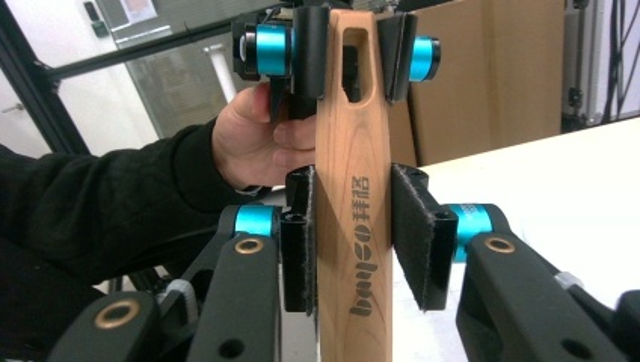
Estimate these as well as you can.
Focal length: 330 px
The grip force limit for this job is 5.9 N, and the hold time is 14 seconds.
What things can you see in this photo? I can see a wooden item with printed lettering, black gripper parts with bright blue pieces, a hand and a dark sleeve, a pale tabletop, and brown cardboard in the background.
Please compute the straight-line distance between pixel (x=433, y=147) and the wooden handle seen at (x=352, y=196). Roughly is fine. About 1776mm
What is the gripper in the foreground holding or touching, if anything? Its black pads are on either side of a long wooden item and appear to be gripping it.
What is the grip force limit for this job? The grip force limit is 5.9 N.
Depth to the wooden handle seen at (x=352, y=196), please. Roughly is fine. About 92mm
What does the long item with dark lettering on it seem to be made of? It seems to be made of wood.
